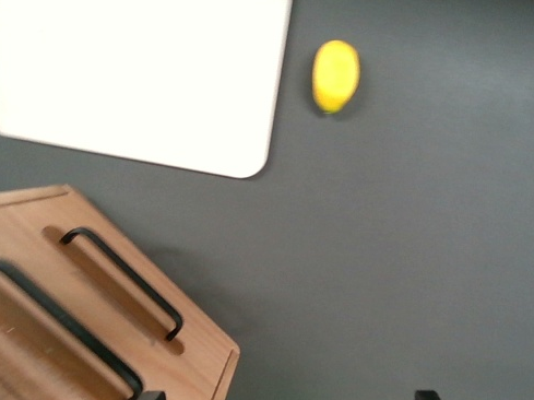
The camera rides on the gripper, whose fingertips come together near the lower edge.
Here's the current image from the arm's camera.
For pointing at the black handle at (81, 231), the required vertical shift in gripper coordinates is up.
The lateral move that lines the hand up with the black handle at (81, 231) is 25.5 cm left.
